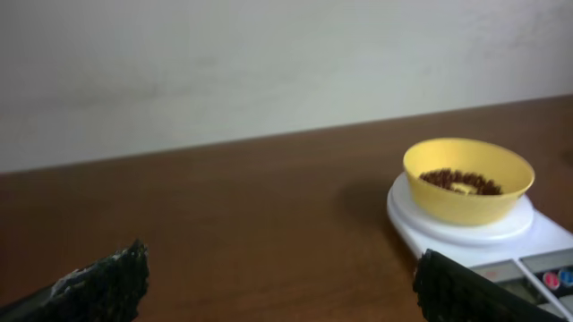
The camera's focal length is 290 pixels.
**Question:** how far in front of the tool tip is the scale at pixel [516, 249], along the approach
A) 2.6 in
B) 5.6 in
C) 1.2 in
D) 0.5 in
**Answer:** B

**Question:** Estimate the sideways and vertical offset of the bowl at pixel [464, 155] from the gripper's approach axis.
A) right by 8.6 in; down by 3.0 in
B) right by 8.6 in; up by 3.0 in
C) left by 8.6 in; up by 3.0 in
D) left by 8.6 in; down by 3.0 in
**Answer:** A

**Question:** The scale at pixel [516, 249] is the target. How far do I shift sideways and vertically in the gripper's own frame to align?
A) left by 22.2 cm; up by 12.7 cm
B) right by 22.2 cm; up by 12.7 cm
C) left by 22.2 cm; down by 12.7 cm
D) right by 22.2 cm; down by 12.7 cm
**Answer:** D

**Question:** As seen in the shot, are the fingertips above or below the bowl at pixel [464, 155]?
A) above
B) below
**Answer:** B

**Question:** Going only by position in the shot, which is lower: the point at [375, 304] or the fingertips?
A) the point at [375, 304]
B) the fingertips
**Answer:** A

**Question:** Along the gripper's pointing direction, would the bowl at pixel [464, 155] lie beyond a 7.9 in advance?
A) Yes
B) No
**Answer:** A

